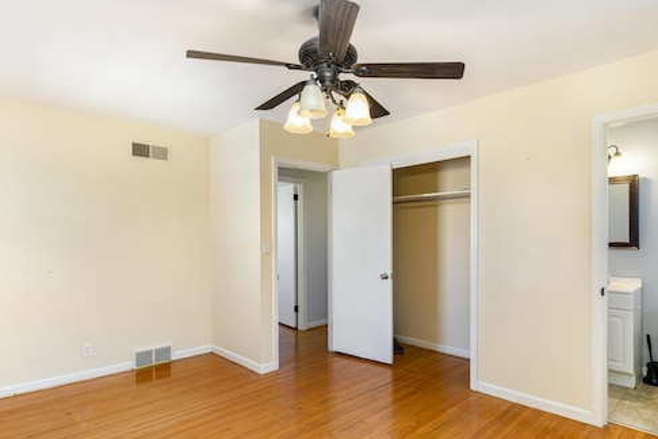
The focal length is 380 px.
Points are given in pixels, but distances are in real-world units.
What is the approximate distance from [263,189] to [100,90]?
1.46 meters

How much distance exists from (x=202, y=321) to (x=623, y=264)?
443 cm

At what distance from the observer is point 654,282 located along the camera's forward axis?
326 centimetres

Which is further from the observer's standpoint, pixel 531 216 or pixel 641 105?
pixel 531 216

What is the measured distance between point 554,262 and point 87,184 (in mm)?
4123

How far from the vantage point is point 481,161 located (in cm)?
319

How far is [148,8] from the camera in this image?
6.81 feet

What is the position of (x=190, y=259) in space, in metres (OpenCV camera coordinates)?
(-1.54, 0.46, 4.41)

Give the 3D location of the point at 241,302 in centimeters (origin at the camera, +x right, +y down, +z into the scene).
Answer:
(-89, 87, 400)

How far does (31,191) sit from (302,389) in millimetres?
2903

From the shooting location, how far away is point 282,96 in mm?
2291

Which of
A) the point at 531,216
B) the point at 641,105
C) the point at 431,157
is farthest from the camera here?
the point at 431,157

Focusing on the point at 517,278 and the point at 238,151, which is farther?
the point at 238,151

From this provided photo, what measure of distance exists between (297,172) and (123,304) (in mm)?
2660

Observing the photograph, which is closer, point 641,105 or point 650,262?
point 641,105

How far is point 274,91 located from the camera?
124 inches

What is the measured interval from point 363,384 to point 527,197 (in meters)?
2.10

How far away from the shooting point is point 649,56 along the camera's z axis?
2365 mm

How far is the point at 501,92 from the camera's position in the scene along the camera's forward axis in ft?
10.1

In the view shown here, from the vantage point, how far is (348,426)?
258 centimetres

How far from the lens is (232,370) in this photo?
3.81 metres

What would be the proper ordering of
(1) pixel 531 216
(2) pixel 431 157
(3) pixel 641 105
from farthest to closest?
(2) pixel 431 157
(1) pixel 531 216
(3) pixel 641 105

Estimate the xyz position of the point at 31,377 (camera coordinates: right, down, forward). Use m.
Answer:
(-2.56, 1.38, 3.44)
